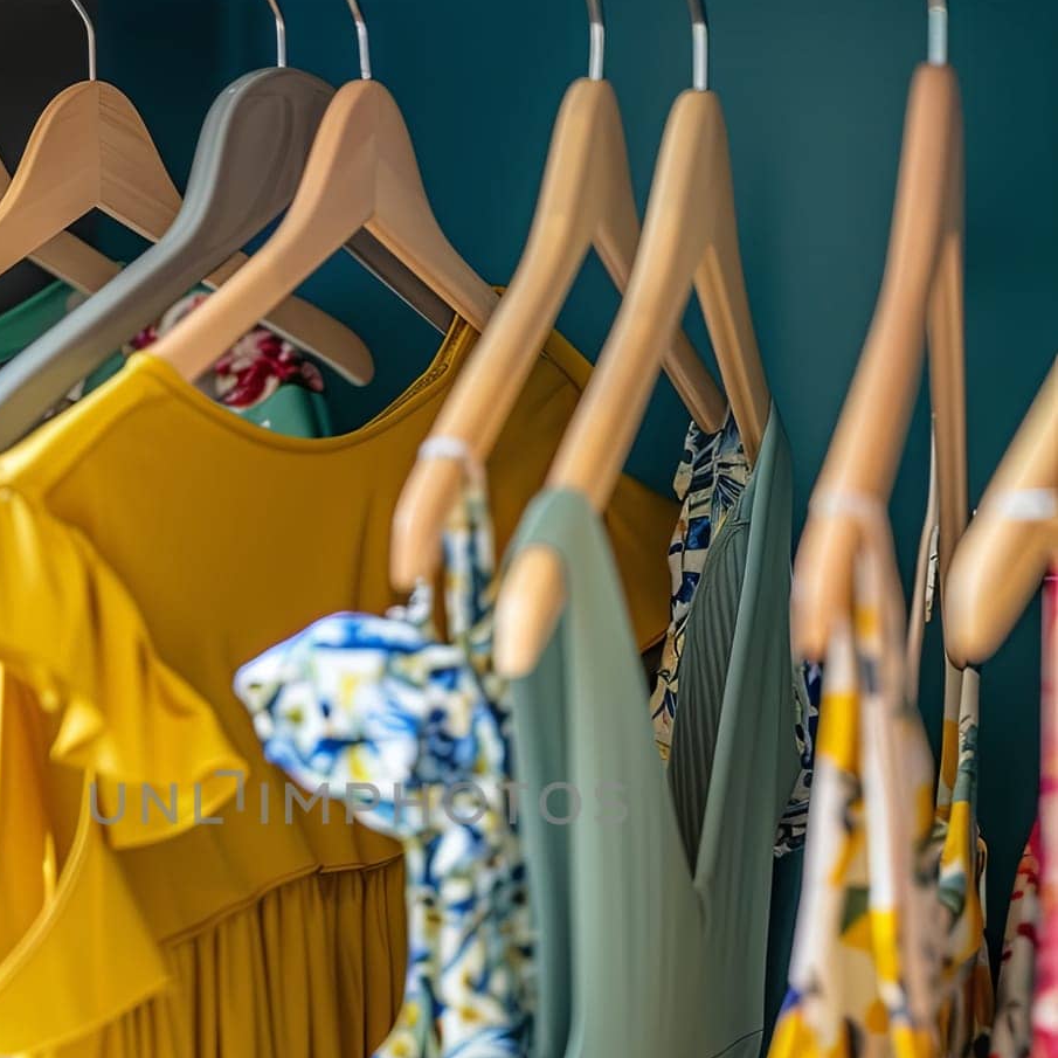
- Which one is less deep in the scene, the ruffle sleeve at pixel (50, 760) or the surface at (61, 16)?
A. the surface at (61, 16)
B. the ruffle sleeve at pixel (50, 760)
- B. the ruffle sleeve at pixel (50, 760)
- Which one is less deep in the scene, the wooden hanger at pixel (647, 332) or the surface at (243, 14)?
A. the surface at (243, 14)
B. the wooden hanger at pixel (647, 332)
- B. the wooden hanger at pixel (647, 332)
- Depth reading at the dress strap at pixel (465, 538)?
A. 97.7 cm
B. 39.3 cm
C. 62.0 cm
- A. 97.7 cm
